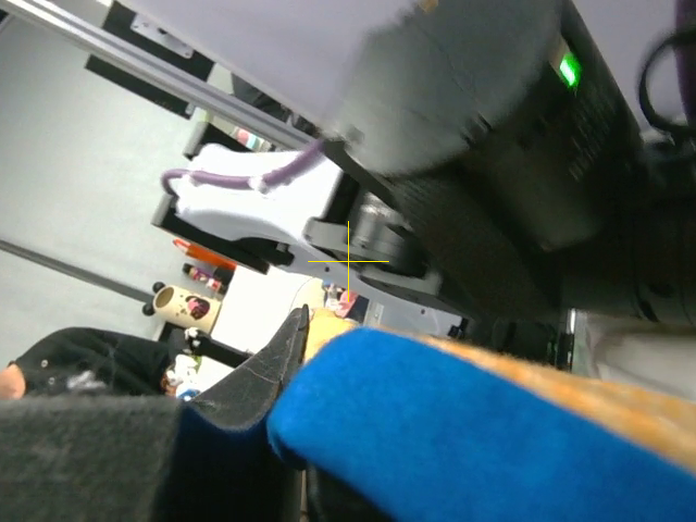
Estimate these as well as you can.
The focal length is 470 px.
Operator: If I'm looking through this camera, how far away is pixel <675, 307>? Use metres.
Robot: 0.135
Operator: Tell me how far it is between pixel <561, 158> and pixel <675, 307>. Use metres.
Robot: 0.062
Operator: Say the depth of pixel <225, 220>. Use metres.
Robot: 0.323
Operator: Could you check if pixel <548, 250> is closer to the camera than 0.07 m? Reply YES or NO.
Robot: NO.
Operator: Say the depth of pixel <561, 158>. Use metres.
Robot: 0.110
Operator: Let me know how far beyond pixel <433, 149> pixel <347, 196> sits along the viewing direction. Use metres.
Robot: 0.125
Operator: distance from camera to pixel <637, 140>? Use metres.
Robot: 0.135
